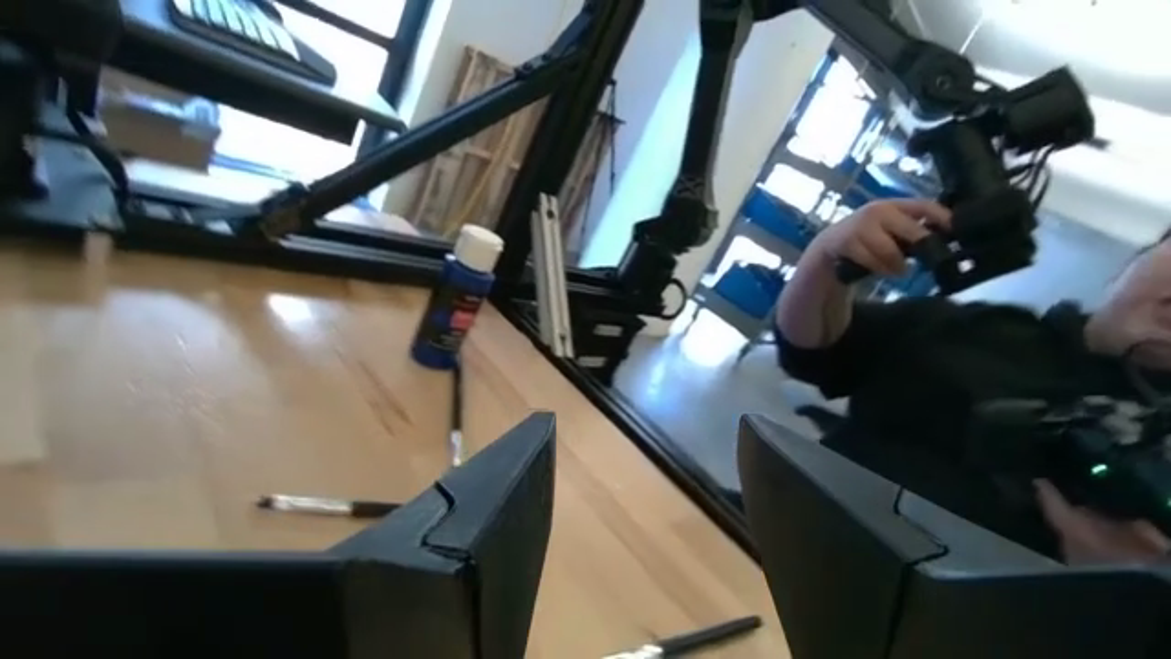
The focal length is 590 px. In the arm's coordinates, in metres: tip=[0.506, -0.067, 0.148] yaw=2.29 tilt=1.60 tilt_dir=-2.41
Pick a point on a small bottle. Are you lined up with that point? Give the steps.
Small bottle: at (461, 291)
Spot straight below the gripper: below the picture
Error right in the picture ≈ -0.070 m
Error up in the picture ≈ 0.279 m
Picture right, in the arm's axes = (cos(yaw), sin(yaw)) = (cos(2.29), sin(2.29)) = (-0.659, 0.752)
Picture up, in the arm's axes = (-sin(yaw), cos(yaw)) = (-0.752, -0.659)
Move = error right * picture right + error up * picture up = -0.070 * (-0.659, 0.752) + 0.279 * (-0.752, -0.659) = (-0.164, -0.237) m
Target = tip + move = (0.506, -0.067) + (-0.164, -0.237) = (0.342, -0.304) m
Length of the move = sqrt((-0.164)^2 + (-0.237)^2) = 0.288 m
Lined up (within 0.02 m)? 0.288 >= 0.02, so no
